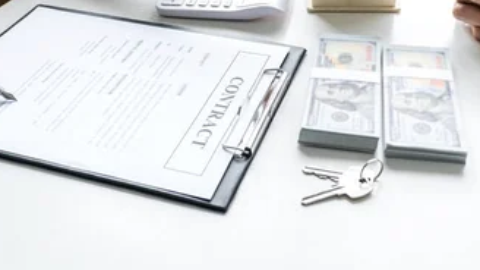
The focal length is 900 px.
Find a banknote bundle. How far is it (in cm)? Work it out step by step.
Location: (420, 106)
Opposite edges: (407, 47), (432, 159)
Apparent size = √((432 - 407)² + (159 - 47)²) = 115 px
Physical size ≈ 9.5 cm
Distance = focal length · physical size / apparent size = 900 · 9.5 / 115 = 74.3 cm
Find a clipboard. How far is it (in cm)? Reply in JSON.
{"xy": [239, 151], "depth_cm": 69.9}
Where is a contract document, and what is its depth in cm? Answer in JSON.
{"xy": [111, 100], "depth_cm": 75.9}
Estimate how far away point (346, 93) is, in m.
0.764
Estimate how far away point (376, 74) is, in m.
0.789
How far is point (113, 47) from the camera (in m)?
0.832
